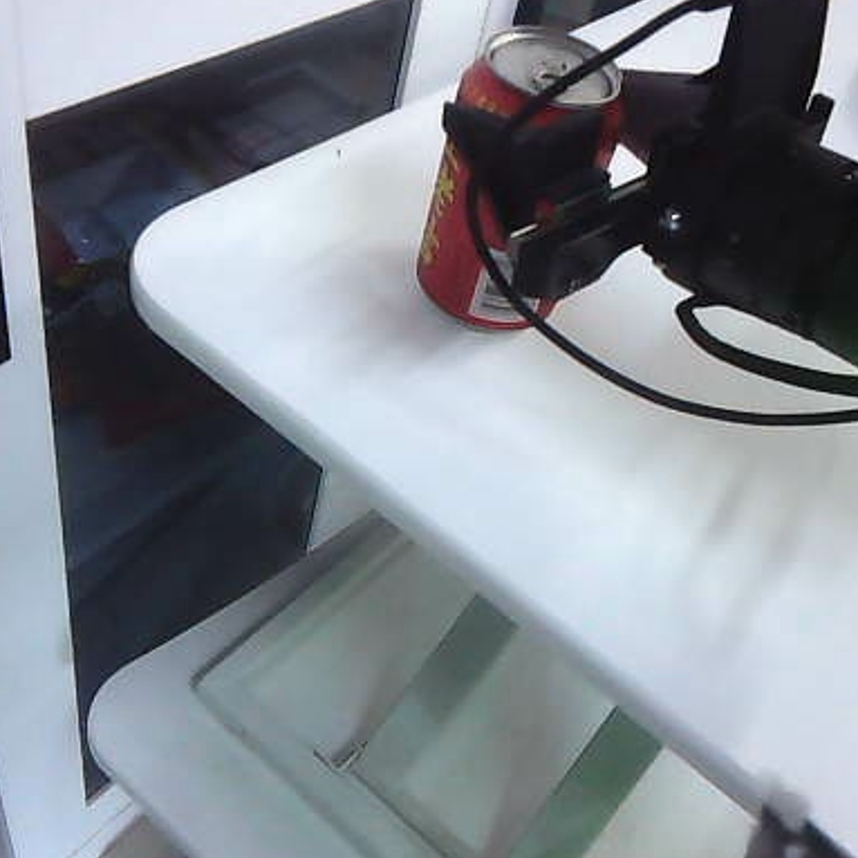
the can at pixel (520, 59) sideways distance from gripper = right: 29 millimeters
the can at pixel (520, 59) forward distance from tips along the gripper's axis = 328 millimeters
